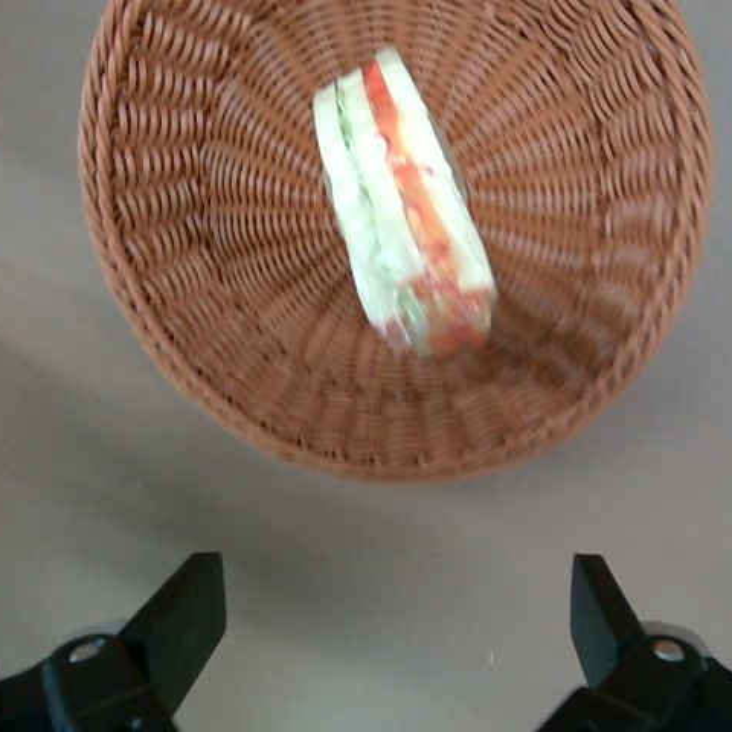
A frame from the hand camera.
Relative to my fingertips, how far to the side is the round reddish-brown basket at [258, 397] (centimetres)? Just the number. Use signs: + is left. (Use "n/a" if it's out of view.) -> 9.0
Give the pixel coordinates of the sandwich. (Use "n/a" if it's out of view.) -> [404, 212]
